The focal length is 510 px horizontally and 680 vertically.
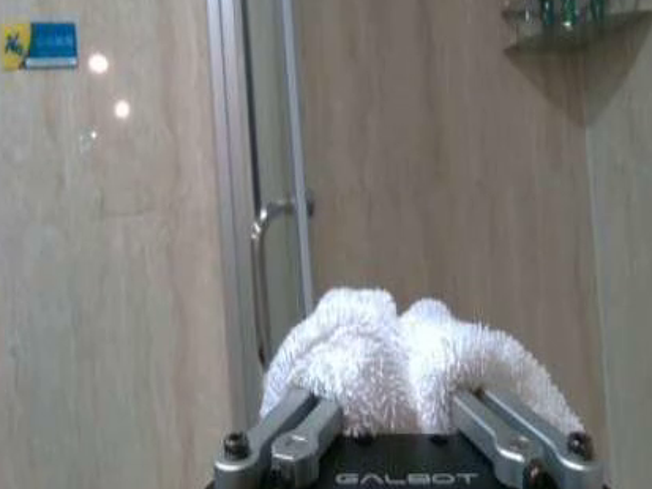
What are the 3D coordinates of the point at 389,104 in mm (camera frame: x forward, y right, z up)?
(1065, 134, 222)

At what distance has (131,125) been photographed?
37.26 inches

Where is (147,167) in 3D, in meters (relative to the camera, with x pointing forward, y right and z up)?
(0.952, -0.322, 0.106)

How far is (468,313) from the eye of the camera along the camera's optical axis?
1091 mm

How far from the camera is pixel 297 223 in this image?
1.866ft

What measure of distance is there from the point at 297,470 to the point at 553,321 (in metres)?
1.15

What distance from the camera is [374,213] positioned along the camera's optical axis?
105.2cm

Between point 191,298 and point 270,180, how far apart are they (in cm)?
42.8

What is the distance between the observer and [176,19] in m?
0.96

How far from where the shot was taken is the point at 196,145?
0.97 meters

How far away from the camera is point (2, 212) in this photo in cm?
90.1

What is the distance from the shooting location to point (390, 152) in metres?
1.06

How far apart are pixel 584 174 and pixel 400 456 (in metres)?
1.20

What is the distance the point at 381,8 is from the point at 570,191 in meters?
0.55

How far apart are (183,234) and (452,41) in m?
0.64

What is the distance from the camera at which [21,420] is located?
2.964ft

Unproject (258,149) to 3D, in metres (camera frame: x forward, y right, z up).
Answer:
(0.620, -0.080, 0.087)

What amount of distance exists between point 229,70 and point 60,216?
34.9cm
